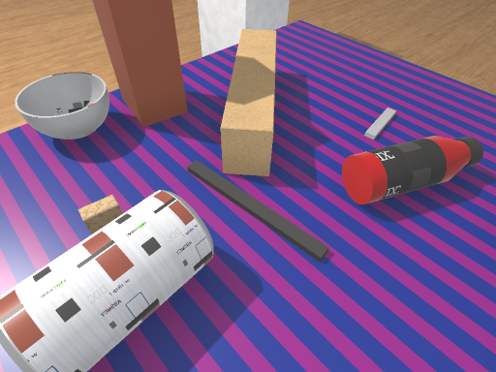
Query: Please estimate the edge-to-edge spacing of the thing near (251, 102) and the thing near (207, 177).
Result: 0.8 centimetres.
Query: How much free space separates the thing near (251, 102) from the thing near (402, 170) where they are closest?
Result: 7.0 centimetres.
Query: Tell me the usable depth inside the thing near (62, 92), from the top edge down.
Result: 4.3 centimetres.
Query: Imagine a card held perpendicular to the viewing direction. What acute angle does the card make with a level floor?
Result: 43°.
